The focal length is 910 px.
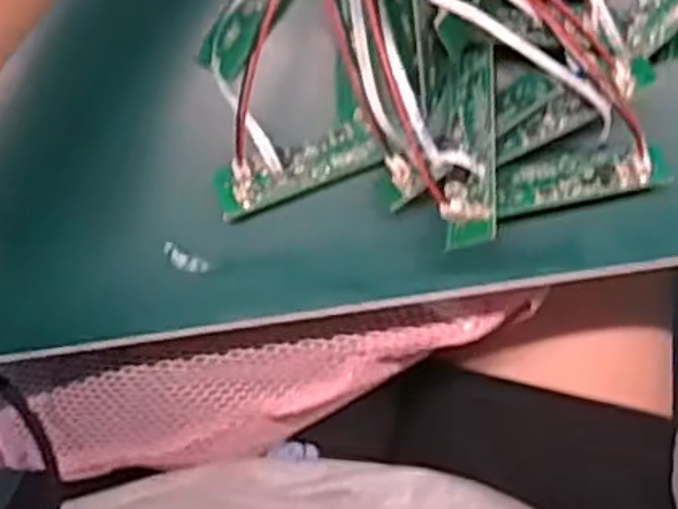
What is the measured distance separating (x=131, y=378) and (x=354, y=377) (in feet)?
0.313

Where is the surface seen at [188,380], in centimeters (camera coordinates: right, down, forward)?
(-6.3, 5.4, 41.8)

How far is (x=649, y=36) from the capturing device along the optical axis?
349 millimetres

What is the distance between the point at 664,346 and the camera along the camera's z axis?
1.673ft

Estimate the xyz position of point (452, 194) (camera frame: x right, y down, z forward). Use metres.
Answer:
(0.043, -0.023, 0.341)

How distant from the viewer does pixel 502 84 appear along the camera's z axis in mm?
366

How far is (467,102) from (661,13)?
8.7cm

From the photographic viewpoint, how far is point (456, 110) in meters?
0.356

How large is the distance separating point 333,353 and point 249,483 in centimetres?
6.4

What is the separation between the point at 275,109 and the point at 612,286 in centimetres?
21.2

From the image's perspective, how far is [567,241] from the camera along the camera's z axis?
37.0 cm

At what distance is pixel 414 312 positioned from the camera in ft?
1.340

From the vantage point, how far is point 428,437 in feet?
1.679

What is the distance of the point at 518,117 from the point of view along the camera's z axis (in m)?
0.354

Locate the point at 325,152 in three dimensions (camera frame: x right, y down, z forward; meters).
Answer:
(-0.005, -0.041, 0.367)

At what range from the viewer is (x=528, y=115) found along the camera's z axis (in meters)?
0.353
